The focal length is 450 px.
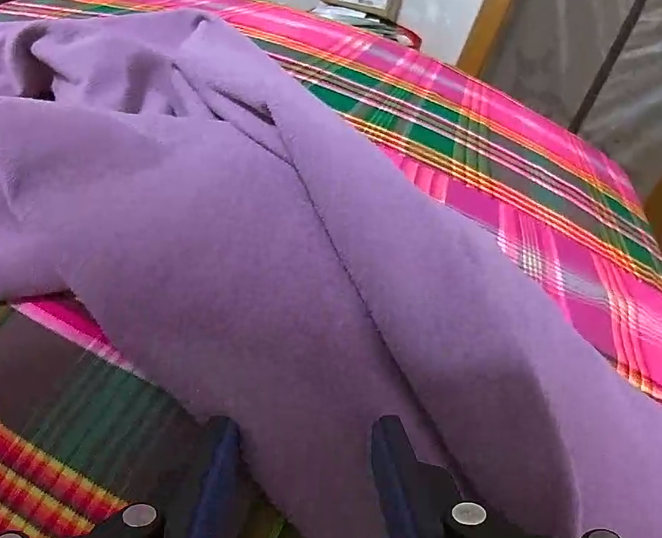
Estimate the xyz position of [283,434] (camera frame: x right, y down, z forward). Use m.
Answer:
(-0.013, 0.046, 0.119)

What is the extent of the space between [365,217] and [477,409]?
0.233 feet

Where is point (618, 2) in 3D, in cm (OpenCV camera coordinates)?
(93.5, -88.7, 106.6)

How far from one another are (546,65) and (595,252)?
134.3 cm

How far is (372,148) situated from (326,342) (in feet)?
0.263

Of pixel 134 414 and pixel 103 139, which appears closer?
pixel 134 414

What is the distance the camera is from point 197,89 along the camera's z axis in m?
0.201

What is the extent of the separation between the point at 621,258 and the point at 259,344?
28.9 centimetres

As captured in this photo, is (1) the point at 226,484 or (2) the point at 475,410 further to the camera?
(2) the point at 475,410

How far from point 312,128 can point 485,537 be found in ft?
0.481

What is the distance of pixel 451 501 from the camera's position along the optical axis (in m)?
0.079

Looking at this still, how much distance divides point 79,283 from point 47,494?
65 mm

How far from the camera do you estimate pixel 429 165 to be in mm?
283

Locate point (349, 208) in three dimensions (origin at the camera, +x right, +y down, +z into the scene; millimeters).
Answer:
(6, -20, 152)

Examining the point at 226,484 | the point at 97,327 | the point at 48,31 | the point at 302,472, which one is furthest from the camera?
the point at 48,31

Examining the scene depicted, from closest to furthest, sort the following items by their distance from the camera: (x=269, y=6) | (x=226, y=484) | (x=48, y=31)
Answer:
(x=226, y=484)
(x=48, y=31)
(x=269, y=6)

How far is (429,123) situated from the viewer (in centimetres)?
34.2

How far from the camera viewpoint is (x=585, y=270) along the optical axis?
0.255 metres

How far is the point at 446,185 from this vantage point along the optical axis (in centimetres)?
26.9

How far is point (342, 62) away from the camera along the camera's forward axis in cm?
39.5

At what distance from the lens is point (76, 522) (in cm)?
9.3

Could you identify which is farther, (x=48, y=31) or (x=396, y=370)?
(x=48, y=31)

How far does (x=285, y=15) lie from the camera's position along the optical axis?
1.586 ft
